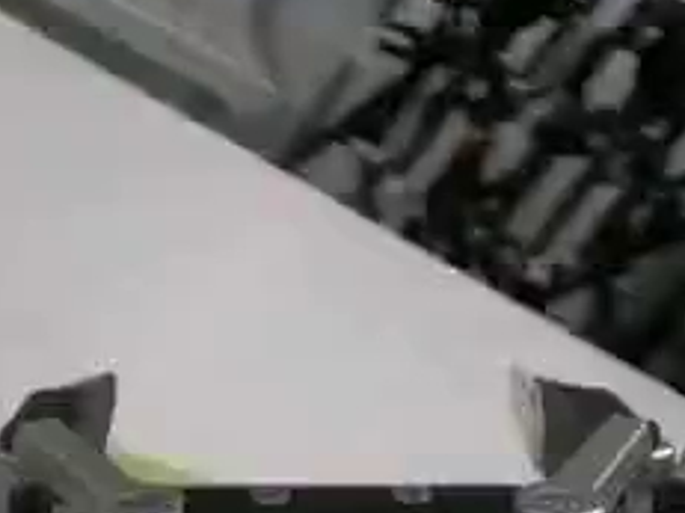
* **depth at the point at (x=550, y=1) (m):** 1.19
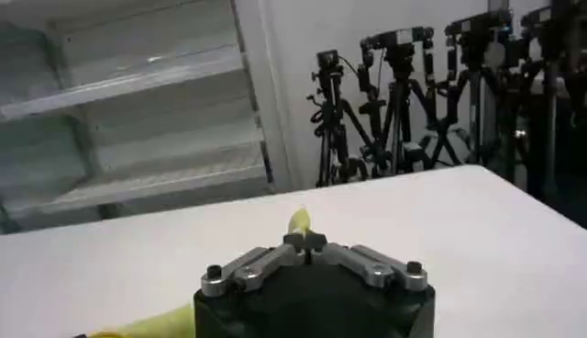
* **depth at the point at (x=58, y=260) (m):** 0.54
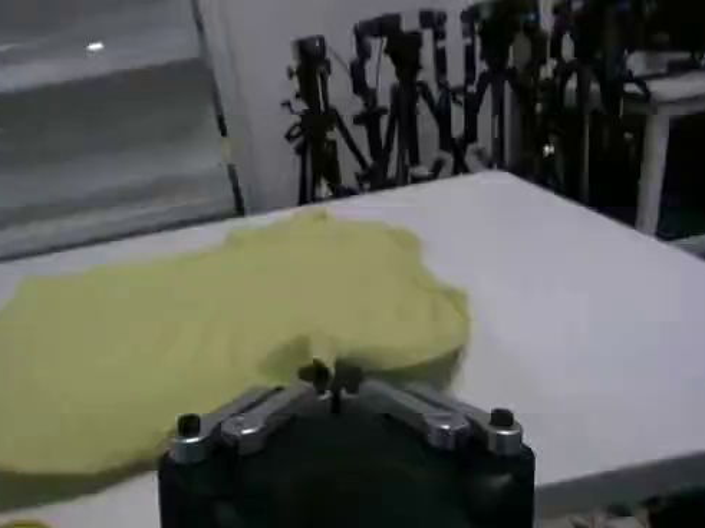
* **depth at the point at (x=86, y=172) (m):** 1.43
